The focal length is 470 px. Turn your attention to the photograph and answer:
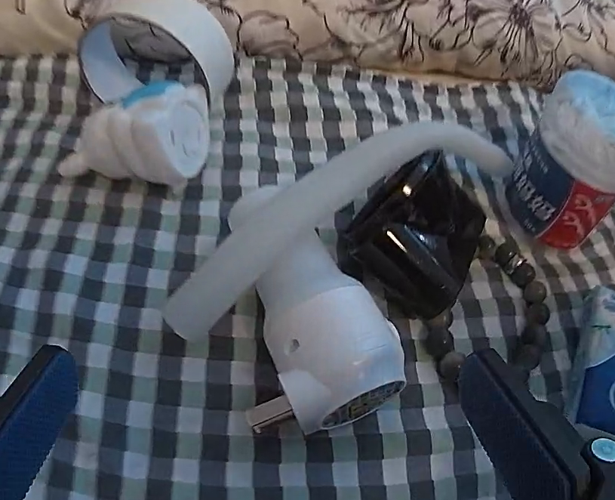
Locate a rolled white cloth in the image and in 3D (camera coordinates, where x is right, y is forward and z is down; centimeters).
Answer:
(150, 140), at (-6.5, 18.2, -4.5)

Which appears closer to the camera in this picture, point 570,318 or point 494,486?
point 494,486

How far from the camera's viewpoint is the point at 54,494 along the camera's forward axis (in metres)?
0.13

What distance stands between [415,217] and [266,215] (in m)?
0.06

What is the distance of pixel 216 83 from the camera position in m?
0.21

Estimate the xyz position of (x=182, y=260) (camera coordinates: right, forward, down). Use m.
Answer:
(-0.054, 0.196, 0.005)

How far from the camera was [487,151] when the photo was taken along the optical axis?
0.22 metres

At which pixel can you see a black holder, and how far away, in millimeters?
[399,230], 178 millimeters

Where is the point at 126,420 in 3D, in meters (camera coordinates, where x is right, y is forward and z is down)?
(-0.064, 0.152, 0.063)

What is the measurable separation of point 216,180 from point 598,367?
0.20 m

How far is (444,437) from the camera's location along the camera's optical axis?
16.5cm

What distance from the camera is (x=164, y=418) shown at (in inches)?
6.13

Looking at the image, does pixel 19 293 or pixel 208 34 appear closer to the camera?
pixel 19 293

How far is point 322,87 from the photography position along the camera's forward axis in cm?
26.8

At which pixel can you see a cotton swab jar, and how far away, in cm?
(588, 155), 18.3 cm

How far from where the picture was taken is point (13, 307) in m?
0.17

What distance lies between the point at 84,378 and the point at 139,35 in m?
0.20

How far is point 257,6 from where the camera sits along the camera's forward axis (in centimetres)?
24.9

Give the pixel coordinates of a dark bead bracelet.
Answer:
(441, 344)

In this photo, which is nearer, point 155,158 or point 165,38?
point 155,158

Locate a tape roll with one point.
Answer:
(165, 41)

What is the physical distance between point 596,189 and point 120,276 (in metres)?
0.22
